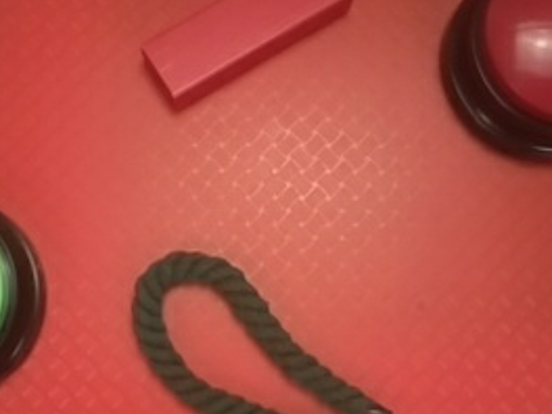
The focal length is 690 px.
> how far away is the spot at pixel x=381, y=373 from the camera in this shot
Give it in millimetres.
283 mm
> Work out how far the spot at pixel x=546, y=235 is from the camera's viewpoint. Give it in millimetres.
301 mm
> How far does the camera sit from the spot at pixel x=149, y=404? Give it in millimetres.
276 mm
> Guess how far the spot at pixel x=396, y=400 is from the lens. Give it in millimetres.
281 mm
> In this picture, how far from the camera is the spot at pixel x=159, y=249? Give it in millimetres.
292 mm
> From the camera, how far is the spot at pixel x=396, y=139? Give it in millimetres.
308 mm
